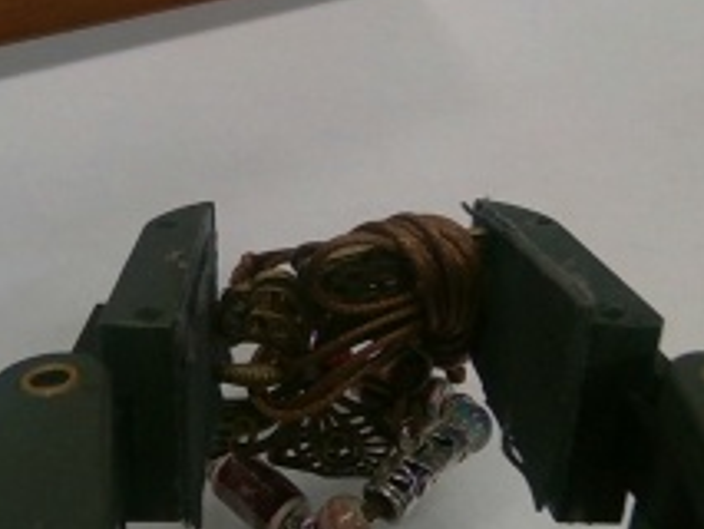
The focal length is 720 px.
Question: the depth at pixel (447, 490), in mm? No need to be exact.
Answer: around 136mm

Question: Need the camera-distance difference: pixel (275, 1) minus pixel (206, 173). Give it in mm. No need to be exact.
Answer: around 44mm

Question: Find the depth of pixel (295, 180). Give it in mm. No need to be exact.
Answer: around 173mm

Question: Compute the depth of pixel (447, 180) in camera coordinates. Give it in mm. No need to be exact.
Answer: around 184mm

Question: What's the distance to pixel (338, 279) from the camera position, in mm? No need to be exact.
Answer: around 97mm

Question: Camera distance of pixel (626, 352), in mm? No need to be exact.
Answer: around 78mm

